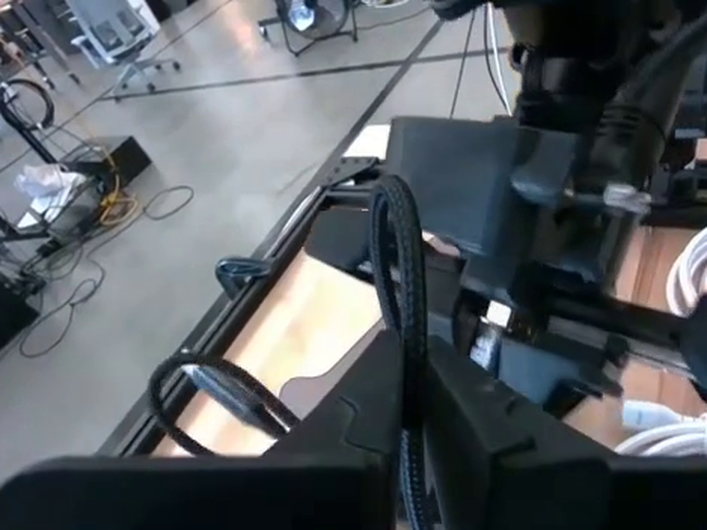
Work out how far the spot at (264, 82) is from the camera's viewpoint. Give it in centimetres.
357.9 centimetres from the camera.

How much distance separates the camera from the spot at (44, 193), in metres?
About 2.958 metres.

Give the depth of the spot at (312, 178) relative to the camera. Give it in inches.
95.6 inches, roughly.

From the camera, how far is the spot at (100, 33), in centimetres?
Roughly 419.0 centimetres.

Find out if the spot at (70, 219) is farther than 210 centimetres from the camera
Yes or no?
Yes.

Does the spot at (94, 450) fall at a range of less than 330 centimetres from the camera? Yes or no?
Yes.

